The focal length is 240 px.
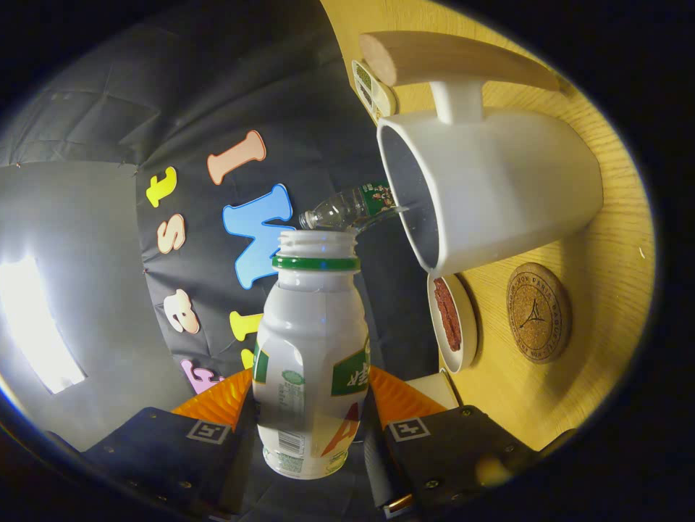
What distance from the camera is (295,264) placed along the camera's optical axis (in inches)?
3.55

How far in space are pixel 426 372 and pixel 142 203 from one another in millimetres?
1646

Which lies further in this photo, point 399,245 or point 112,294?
point 112,294

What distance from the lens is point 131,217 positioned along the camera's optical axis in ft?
3.14

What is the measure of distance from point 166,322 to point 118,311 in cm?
43.0

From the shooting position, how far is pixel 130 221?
3.129 feet

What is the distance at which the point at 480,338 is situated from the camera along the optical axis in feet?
0.83

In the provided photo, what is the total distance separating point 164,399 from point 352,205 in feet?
6.23

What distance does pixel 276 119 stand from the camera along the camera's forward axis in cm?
76.1

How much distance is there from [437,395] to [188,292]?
104.0cm

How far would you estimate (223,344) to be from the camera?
84.5 centimetres

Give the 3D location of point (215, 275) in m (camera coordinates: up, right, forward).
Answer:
(-0.066, -0.528, 0.848)

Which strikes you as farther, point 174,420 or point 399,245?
point 399,245

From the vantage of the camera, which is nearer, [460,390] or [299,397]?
[299,397]

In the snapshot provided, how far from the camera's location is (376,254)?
715 mm

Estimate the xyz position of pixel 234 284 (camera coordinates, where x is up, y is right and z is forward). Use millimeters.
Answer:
(-102, -430, 829)

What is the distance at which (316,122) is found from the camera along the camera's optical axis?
73.6 centimetres
